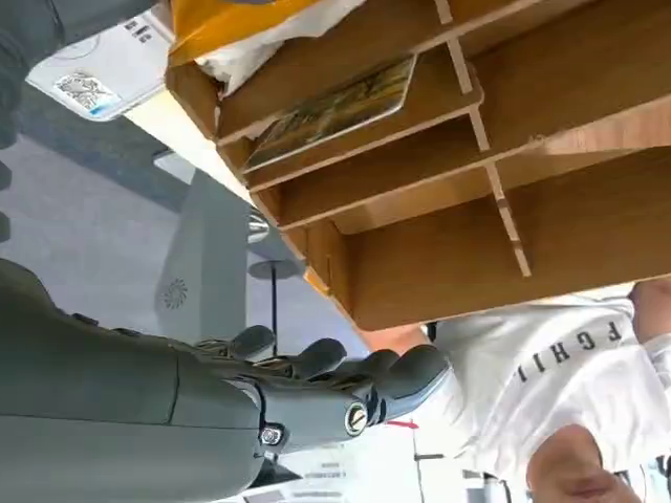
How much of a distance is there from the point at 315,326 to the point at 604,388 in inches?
128.39

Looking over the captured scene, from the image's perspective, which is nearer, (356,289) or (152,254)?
(356,289)

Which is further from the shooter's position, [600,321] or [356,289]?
[600,321]

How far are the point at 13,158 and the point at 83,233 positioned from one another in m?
0.594

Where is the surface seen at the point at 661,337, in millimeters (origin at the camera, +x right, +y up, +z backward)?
(599, -160, -861)

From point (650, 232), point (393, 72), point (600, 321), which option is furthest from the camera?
point (600, 321)

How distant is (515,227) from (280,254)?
229.2 centimetres

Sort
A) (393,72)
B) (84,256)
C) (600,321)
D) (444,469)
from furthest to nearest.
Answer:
(444,469), (84,256), (600,321), (393,72)

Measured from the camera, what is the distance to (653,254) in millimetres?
209

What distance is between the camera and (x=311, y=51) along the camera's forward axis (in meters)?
0.174

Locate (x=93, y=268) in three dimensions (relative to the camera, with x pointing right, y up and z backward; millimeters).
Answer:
(-1329, -95, -2414)

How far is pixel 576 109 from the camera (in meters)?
0.169

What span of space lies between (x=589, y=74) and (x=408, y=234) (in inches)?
4.79

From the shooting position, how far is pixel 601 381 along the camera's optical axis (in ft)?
2.667

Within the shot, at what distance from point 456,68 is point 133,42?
141 mm

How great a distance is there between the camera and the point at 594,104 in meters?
0.167

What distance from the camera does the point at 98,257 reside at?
7.509 feet

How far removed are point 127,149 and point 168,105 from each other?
1.402 metres

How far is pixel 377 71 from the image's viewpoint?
6.33 inches

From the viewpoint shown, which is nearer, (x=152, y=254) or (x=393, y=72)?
(x=393, y=72)

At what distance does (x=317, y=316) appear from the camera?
3.692 m

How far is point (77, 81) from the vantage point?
213 millimetres

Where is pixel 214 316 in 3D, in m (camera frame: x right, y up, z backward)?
(-0.349, -0.188, -1.285)
